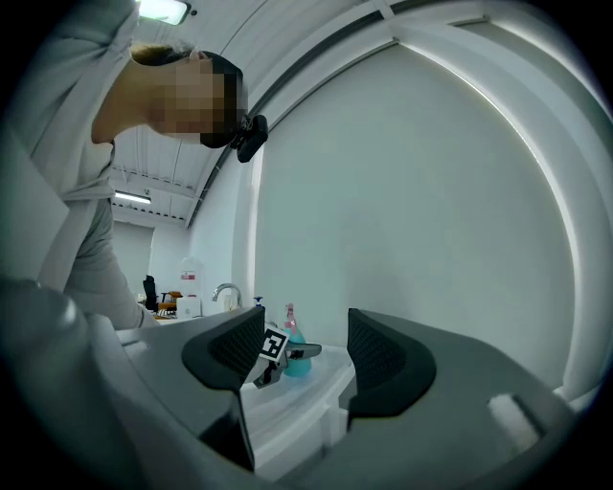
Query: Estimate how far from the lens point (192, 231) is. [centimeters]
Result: about 328 cm
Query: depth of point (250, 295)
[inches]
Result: about 37 in
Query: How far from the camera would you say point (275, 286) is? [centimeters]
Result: about 81 cm
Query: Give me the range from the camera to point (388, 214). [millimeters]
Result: about 474 mm
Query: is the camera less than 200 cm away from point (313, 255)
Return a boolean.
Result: true
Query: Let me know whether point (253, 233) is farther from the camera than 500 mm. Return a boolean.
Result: true
